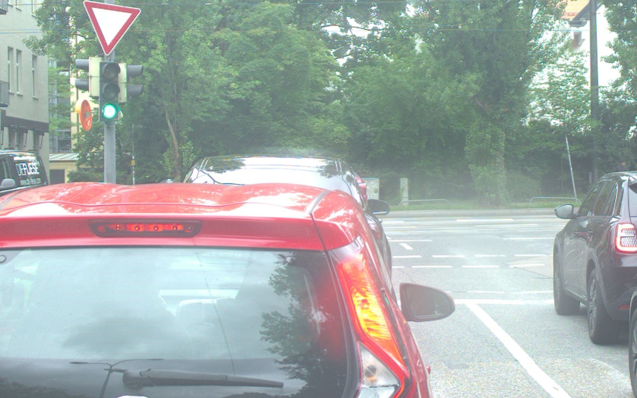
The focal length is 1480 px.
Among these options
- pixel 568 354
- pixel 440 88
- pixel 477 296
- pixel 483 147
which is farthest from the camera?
pixel 440 88

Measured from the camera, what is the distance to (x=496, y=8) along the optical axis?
52.7 metres

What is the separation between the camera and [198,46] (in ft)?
168

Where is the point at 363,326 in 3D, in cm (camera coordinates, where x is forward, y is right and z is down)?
(455, 14, 39)

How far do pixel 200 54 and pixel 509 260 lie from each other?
28.7 metres

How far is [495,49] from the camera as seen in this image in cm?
5262

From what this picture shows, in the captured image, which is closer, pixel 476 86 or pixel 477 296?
pixel 477 296

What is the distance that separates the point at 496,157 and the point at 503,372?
42.0m

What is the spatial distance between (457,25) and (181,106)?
1028 cm

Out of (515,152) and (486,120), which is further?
(486,120)

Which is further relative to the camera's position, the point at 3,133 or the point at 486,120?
the point at 3,133

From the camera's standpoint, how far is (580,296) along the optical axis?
15.0 metres

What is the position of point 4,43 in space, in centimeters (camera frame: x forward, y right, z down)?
(6571, -1391, -684)

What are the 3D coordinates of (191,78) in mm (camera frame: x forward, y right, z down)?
(52328, -4510, -4238)

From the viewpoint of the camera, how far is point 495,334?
44.8 ft

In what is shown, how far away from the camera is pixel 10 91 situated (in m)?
66.4

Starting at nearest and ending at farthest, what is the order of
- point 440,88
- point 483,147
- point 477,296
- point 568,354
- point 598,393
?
1. point 598,393
2. point 568,354
3. point 477,296
4. point 483,147
5. point 440,88

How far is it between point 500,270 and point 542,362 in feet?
34.3

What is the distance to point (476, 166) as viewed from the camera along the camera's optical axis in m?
60.8

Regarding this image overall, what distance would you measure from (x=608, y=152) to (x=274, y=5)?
15047 millimetres

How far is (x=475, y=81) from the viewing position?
167ft

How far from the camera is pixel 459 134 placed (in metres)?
59.0

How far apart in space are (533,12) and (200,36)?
12079 millimetres
